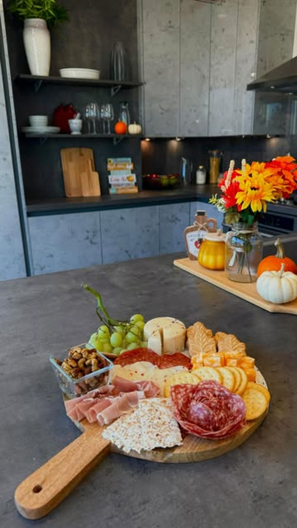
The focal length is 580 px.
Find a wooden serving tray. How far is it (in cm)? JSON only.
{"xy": [96, 448], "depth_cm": 80.7}
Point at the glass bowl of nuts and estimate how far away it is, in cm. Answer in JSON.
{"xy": [81, 370], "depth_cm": 90.6}
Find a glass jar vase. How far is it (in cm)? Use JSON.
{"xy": [243, 252], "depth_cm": 141.3}
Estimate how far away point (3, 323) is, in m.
1.212
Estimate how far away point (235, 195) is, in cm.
130.2
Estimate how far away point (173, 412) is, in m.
0.845
